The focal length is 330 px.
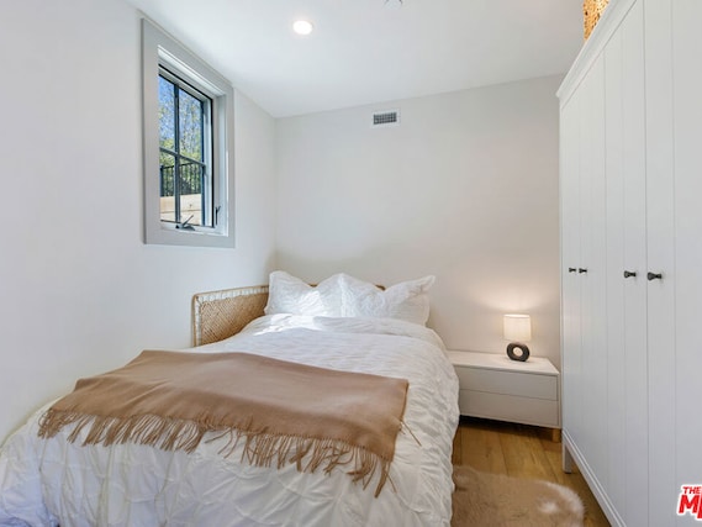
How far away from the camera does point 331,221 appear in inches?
124

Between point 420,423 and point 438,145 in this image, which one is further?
point 438,145

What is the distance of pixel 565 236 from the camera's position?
185 cm

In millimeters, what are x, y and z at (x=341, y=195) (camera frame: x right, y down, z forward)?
(-100, -649, 3112)

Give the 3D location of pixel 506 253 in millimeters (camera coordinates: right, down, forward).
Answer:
(1253, -80, 2674)

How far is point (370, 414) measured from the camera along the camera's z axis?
101 centimetres

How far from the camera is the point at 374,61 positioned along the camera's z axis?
2350 mm

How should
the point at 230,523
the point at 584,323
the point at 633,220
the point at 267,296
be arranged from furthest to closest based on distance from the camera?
the point at 267,296 > the point at 584,323 > the point at 633,220 > the point at 230,523

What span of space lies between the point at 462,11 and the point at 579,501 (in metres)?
2.65

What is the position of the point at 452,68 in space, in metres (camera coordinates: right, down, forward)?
(0.75, -1.46, 2.47)

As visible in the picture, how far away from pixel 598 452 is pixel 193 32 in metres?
3.08

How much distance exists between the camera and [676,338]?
0.89 meters

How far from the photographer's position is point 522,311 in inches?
104

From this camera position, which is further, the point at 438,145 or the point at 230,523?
the point at 438,145

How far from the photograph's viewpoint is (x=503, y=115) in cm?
269

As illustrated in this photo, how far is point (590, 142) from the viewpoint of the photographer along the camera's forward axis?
1.48 m

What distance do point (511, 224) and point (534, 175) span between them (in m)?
0.41

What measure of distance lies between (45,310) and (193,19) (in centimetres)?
177

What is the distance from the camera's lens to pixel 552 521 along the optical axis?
1.49 m

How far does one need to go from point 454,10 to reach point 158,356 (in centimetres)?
250

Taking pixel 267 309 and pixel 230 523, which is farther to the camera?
pixel 267 309

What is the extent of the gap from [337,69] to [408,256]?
1.59 metres

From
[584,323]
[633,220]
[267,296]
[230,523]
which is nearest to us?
[230,523]
